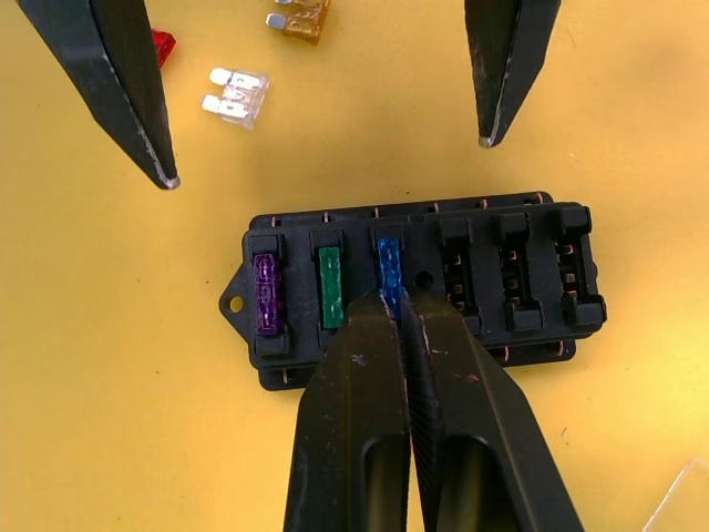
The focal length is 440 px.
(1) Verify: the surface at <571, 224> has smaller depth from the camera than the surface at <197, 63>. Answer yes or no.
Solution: Yes.
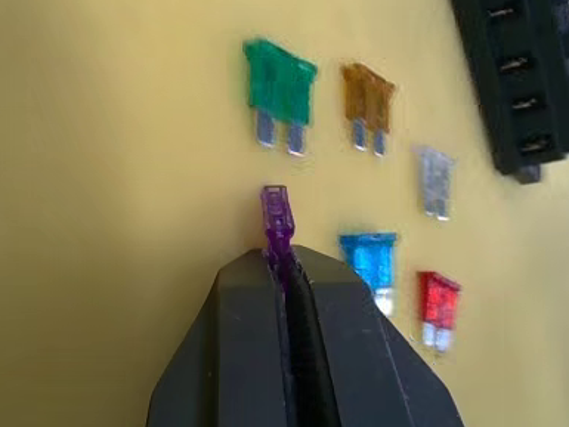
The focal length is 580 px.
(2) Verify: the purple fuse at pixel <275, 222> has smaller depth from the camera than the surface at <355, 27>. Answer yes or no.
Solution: Yes.
